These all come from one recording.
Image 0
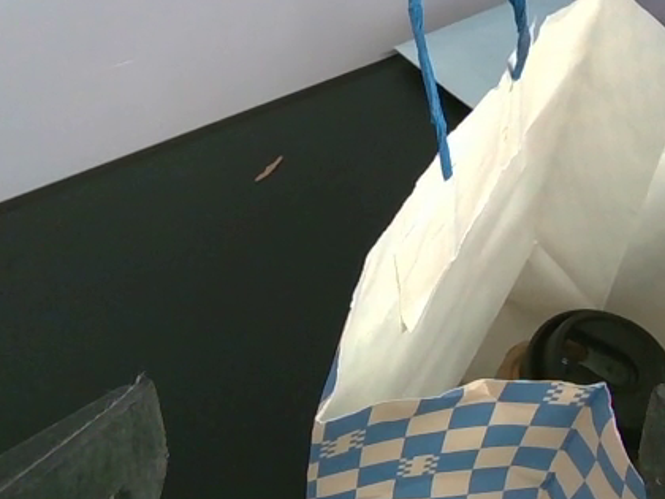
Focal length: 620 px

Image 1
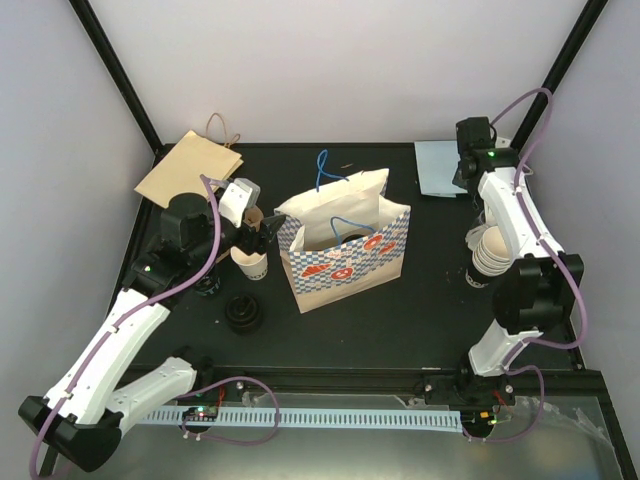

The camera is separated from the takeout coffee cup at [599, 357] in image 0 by 333 millimeters.
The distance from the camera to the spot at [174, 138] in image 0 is 646 millimeters.
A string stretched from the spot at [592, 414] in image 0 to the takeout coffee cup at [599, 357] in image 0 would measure 194 millimeters.
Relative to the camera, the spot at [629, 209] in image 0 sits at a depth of 332 millimeters.
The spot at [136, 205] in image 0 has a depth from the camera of 582 millimeters.
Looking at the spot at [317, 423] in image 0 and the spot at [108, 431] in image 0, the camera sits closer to the spot at [108, 431] in image 0.
